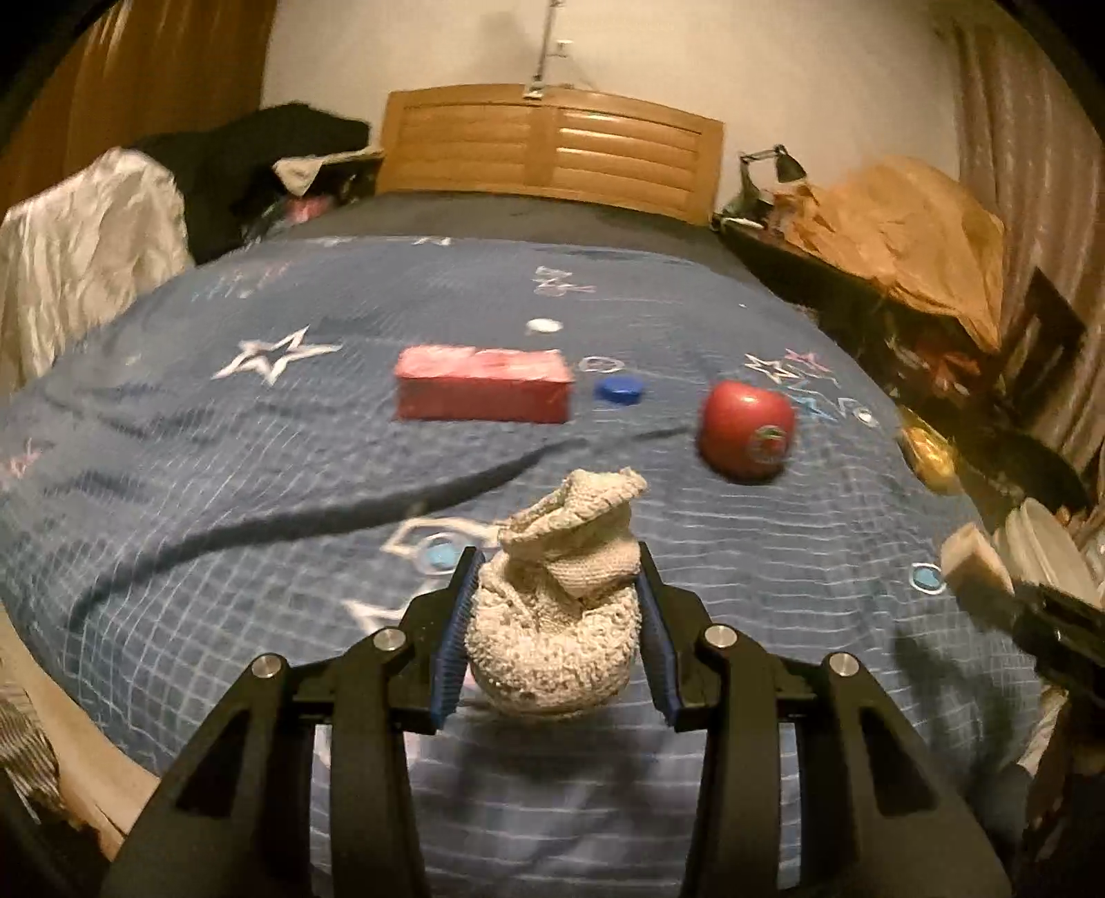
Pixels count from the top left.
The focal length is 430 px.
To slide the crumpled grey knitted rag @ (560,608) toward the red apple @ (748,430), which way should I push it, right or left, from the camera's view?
right
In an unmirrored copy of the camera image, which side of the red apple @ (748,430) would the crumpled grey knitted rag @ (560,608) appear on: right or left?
left
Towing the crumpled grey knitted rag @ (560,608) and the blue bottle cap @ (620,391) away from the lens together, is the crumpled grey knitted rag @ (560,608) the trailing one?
yes
